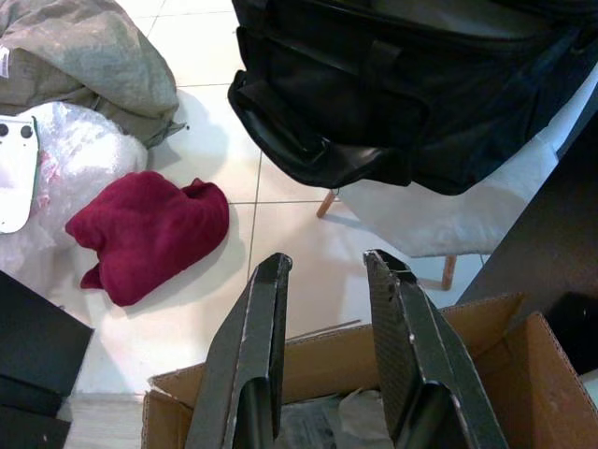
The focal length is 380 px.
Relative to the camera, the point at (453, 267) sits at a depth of 80 centimetres.
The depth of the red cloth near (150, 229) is 83 centimetres.
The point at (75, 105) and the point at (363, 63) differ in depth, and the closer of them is the point at (363, 63).
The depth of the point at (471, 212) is 58 centimetres.
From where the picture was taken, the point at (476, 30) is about 34 centimetres away.
